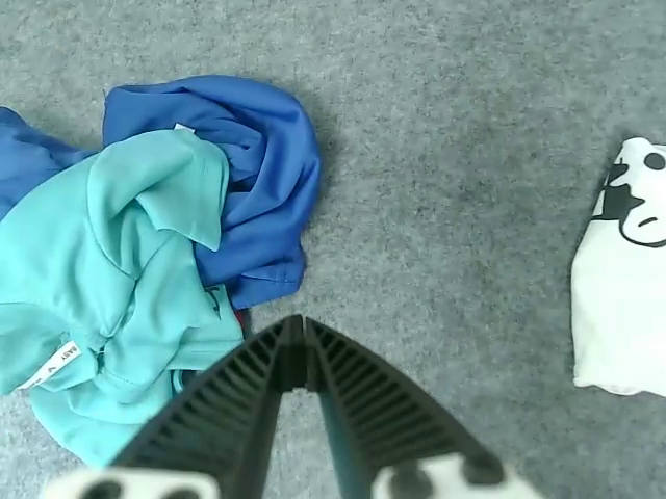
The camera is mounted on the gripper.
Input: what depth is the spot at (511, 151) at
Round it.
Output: Around 12 in
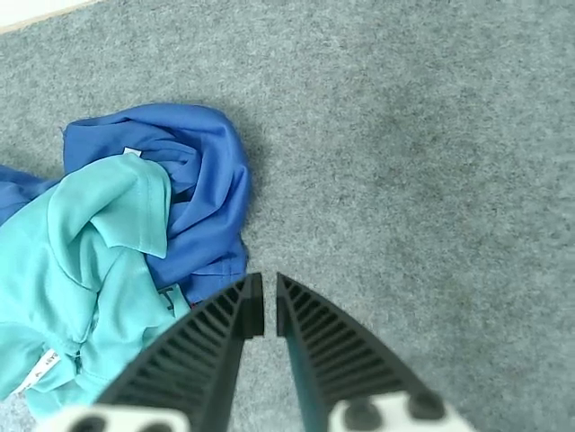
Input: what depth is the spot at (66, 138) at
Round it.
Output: Around 12 in
